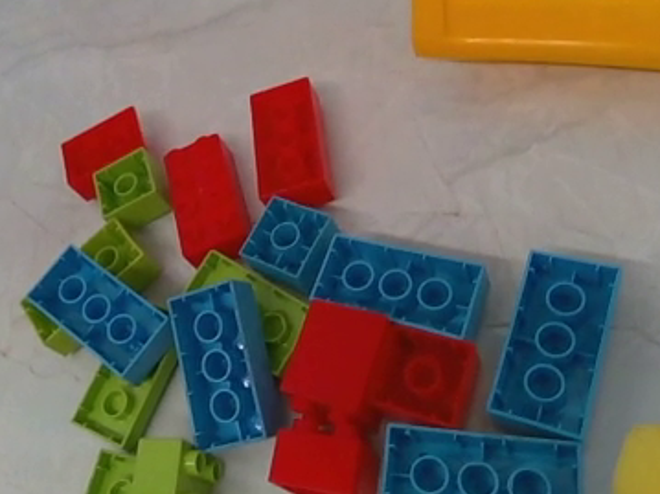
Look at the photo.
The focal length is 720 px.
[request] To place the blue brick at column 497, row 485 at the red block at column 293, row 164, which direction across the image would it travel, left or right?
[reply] left
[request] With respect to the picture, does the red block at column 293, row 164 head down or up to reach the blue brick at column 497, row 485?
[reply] down
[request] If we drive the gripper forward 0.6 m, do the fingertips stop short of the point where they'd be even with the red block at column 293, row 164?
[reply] no
